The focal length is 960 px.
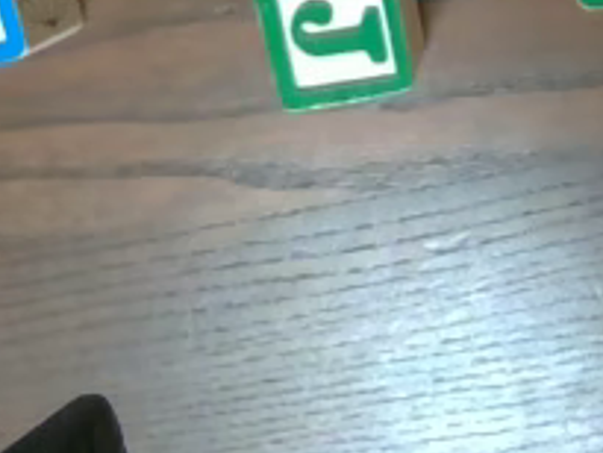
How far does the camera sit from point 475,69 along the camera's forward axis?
228mm

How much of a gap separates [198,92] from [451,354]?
9.6cm

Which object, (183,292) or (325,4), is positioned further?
(183,292)

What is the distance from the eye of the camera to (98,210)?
0.266 metres

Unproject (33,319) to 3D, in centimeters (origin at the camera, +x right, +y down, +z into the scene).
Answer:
(-7.2, 2.4, 28.4)

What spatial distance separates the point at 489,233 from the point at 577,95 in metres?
0.043

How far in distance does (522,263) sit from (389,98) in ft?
0.182

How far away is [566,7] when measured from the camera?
0.217m

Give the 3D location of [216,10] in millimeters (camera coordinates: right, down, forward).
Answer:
(-20, -53, 236)

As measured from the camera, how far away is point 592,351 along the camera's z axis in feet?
0.827

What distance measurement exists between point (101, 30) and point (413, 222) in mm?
92

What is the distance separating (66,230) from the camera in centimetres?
27.0

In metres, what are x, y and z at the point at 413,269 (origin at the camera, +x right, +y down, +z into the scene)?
(0.030, 0.011, 0.253)

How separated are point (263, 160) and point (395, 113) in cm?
3.7

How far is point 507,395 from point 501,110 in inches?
3.20

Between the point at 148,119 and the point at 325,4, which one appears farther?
the point at 148,119

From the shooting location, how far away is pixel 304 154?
24.7 centimetres

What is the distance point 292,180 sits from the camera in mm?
251

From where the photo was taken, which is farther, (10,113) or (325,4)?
(10,113)

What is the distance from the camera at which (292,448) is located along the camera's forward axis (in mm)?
283

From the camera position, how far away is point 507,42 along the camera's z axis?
0.733 feet
